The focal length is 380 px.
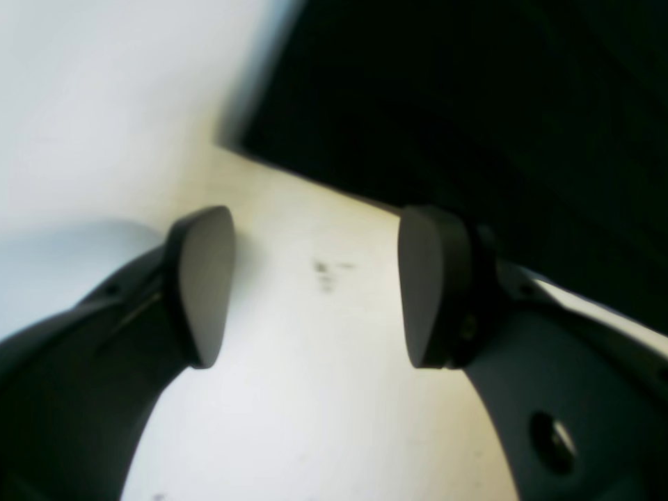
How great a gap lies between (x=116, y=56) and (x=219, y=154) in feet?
0.16

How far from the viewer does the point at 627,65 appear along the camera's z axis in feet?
0.79

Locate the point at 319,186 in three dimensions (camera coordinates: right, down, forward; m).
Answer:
(-0.006, -0.026, 0.155)

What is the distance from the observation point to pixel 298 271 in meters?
0.15

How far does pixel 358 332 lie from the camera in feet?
0.51

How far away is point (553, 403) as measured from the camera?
0.07 meters

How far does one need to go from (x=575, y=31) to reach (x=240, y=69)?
0.20 metres

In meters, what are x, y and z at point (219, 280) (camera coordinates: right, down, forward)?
(-0.032, 0.008, 0.104)

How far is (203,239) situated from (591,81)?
9.76 inches

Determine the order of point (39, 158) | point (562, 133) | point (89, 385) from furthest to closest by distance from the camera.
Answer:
1. point (562, 133)
2. point (39, 158)
3. point (89, 385)

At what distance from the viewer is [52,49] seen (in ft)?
0.41

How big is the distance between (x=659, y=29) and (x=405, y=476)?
0.33 meters

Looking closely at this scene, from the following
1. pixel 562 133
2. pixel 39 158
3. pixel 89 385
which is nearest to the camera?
pixel 89 385

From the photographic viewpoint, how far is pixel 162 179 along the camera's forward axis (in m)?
0.13

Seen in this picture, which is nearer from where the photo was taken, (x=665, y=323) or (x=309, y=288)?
(x=309, y=288)

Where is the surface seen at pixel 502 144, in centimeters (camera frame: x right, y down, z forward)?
(8.5, -5.4, 19.4)

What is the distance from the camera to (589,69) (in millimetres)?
226

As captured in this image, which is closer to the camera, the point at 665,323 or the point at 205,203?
the point at 205,203

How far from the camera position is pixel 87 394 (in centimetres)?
6.4

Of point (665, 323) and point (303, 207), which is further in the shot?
point (665, 323)

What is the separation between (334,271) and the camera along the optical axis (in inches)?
6.04

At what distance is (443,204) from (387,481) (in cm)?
12.1

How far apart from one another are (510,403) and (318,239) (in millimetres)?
93
